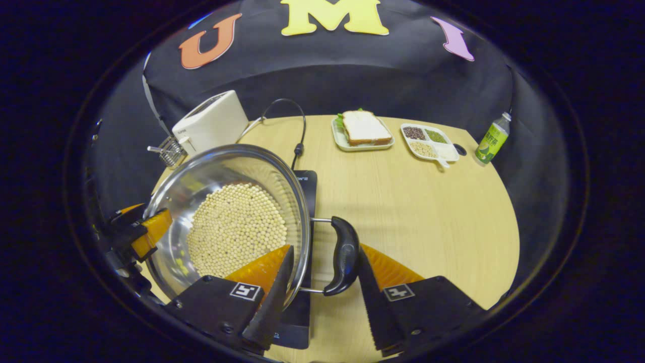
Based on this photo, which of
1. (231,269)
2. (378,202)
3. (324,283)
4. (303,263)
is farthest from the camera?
(378,202)

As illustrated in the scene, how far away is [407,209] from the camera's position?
0.890 feet

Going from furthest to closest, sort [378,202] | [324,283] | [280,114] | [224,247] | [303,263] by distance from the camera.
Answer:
[280,114] > [378,202] > [324,283] > [224,247] > [303,263]

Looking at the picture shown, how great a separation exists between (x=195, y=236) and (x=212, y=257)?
0.185 ft

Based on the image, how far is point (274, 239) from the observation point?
0.613 ft

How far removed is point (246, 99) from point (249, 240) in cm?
59.3

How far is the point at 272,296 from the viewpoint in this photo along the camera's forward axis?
66 millimetres

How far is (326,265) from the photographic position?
0.223 meters

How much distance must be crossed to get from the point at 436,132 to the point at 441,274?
17.63 inches

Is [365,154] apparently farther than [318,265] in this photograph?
Yes

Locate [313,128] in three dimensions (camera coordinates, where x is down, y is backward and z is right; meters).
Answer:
(-0.189, -0.444, -0.030)

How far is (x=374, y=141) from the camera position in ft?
1.150

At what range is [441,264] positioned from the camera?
0.637ft

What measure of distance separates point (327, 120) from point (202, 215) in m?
0.440

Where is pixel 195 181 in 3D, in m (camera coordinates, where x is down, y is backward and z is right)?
(-0.008, -0.207, -0.213)

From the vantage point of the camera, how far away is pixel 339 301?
18.3 centimetres

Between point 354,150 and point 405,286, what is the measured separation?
0.341 m

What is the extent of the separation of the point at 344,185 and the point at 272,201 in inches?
6.05

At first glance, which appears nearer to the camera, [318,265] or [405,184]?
[318,265]

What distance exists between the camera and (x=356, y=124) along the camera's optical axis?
0.374 meters

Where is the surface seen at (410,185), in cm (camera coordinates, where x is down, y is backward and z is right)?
(0.0, -30.4, 18.1)

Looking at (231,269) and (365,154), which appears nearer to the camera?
(231,269)

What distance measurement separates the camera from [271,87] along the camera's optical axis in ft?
1.522
